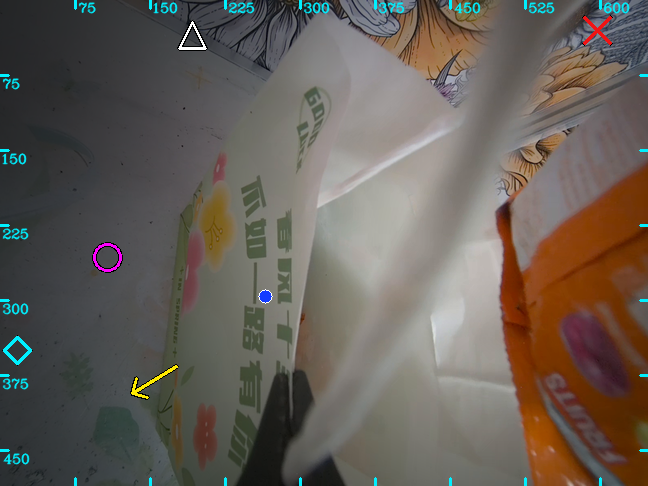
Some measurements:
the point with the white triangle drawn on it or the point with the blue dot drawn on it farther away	the point with the white triangle drawn on it
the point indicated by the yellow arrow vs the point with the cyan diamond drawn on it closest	the point with the cyan diamond drawn on it
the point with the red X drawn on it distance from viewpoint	18 inches
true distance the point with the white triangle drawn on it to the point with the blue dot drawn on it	17 inches
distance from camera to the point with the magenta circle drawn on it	10 inches
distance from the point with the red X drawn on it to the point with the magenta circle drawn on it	29 inches
